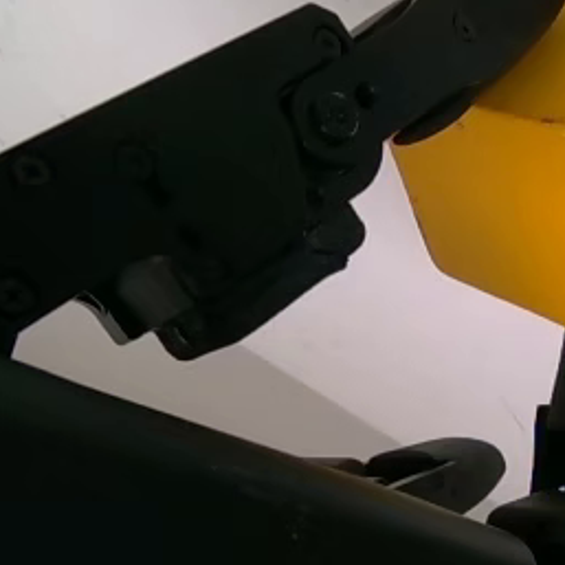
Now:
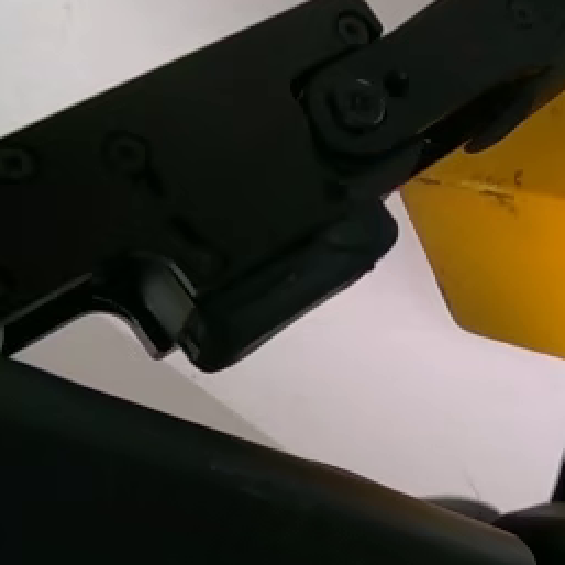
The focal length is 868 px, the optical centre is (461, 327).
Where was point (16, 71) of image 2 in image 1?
[42, 39]
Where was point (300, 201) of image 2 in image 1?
moved
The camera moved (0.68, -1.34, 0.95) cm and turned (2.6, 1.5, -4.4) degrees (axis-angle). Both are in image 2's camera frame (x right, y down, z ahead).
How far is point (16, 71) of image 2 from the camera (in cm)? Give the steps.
In image 1: (42, 39)
Lens distortion: small
Without the rotation = (42, 39) rotated by (-2.6, -1.5, 4.4) degrees = (42, 47)
Parallax in x = 42 - 16 = 26 px
Pixels from centre = 42 - 461 = -419 px
Depth = (focal length * move right - pixels from centre * move ahead) / parallax = (868 * 0.68 - (-419) * 0.95) / 26 = (590.24 - (-398.05)) / 26 = 988.29 / 26 = 38.0 cm
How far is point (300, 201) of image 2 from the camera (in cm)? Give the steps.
In image 1: it moved, so can't triangulate
Depth ≈ 8.8 cm
